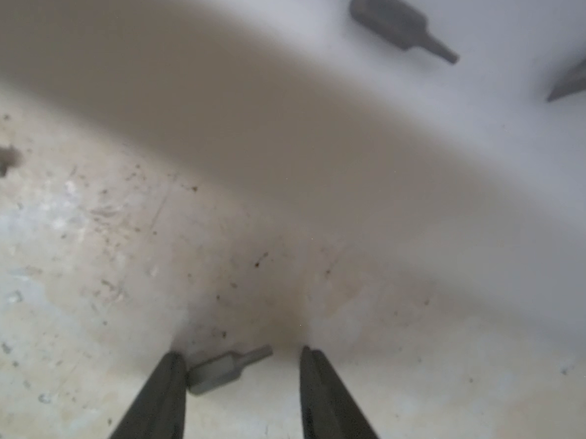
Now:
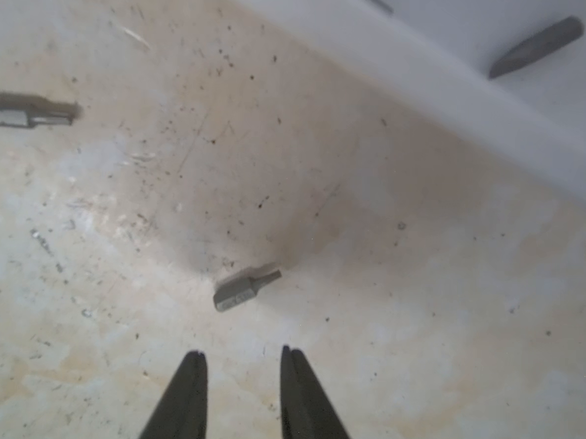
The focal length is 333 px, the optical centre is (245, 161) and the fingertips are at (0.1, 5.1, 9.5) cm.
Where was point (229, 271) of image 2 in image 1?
[220, 343]
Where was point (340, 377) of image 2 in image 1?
out of view
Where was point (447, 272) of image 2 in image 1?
[488, 332]
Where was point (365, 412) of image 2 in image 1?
out of view
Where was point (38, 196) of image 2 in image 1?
out of view
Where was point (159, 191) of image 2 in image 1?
[127, 252]
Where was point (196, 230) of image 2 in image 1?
[177, 297]
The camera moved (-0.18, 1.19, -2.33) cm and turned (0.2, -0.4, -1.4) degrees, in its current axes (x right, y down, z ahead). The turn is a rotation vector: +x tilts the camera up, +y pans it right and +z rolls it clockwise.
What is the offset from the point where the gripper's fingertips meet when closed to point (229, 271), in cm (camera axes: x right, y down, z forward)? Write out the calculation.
In image 1: (220, 343)
Lens distortion: small
Without the rotation = (220, 343) rotated by (-0.2, 0.4, 1.4) degrees = (218, 344)
Shift in y = 344 - 271 = 73 px
Pixels from centre = 344 - 161 = 183 px
Depth = (focal length * move down - pixels from centre * move ahead) / shift = (333 * 1.19 - 183 * (-2.33)) / 73 = (396.27 - (-426.39)) / 73 = 822.66 / 73 = 11.3 cm
Right of the camera: about -0.6 cm
Down from the camera: about 3.5 cm
From the fingertips = (right, down, depth) - fingertips = (-0.6, 3.5, 11.3) - (0.1, 5.1, 9.5) = (-0.7, -1.6, 1.8) cm
Would closing now pinch that exact spot? no
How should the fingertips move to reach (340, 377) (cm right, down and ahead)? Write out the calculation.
In image 1: out of view, so can't triangulate
Estimated depth: about 13.3 cm
Right of the camera: about 3.8 cm
Down from the camera: about 8.0 cm
From the fingertips = (right, down, depth) - fingertips = (3.8, 8.0, 13.3) - (0.1, 5.1, 9.5) = (3.7, 2.9, 3.8) cm
Would closing now pinch that exact spot? no
